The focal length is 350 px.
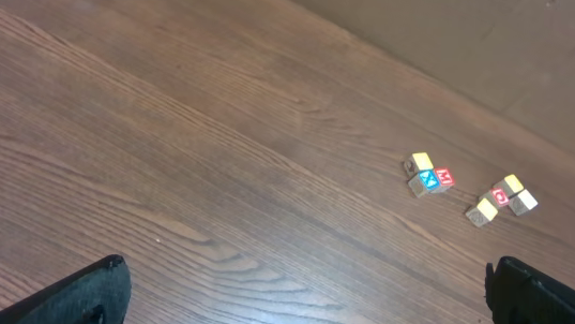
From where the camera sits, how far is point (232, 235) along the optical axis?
0.442 metres

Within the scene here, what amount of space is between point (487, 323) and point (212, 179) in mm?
429

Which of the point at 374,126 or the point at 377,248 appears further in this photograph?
the point at 374,126

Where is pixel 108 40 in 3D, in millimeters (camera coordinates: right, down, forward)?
(-276, -189, 545)

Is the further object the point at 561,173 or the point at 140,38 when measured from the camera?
the point at 561,173

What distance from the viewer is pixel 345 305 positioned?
17.11 inches

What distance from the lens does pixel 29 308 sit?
0.223 ft

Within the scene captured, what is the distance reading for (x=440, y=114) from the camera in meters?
0.679

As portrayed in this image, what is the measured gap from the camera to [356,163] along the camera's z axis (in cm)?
55.4

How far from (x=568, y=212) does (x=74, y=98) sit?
0.858m

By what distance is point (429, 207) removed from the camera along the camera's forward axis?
21.67 inches

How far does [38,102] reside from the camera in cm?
46.2

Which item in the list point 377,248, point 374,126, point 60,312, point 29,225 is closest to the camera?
point 60,312

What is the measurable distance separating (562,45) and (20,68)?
34.40 inches

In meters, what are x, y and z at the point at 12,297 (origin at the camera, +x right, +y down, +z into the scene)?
(-0.267, 0.131, 0.353)

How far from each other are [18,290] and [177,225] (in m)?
0.158

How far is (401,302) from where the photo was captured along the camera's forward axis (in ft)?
1.496

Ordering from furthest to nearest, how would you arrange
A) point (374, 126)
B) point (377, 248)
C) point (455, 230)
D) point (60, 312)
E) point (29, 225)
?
point (374, 126), point (455, 230), point (377, 248), point (29, 225), point (60, 312)

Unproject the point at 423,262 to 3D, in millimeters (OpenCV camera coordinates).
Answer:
(197, 145, 496)

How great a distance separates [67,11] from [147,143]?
27.5 cm

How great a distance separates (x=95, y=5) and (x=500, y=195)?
29.16 inches

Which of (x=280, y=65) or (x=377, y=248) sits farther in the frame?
(x=280, y=65)

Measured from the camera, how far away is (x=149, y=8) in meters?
0.607
